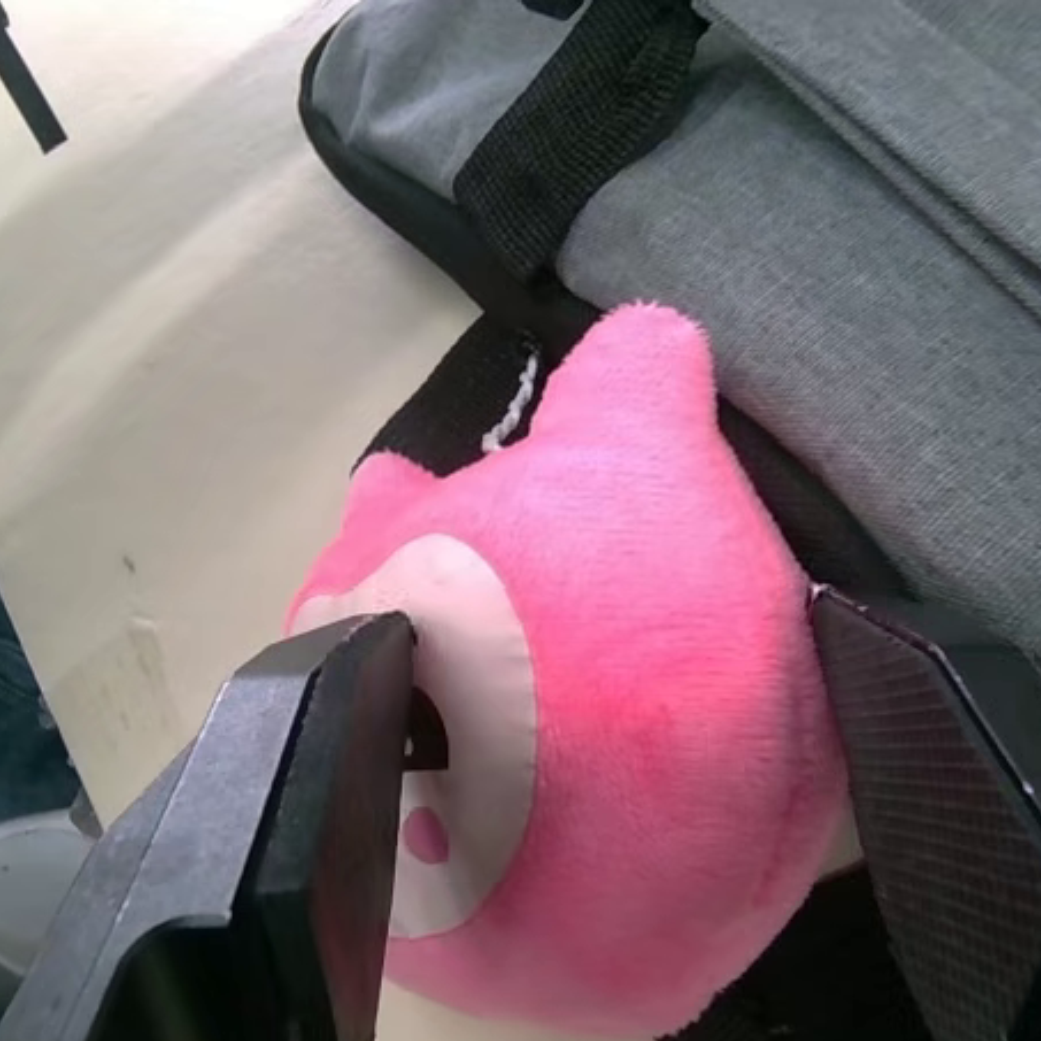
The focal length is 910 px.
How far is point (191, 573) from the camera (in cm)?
20.8
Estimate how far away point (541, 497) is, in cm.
10.2
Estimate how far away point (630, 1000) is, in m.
0.096
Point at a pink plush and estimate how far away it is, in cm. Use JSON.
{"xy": [628, 816], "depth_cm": 8.9}
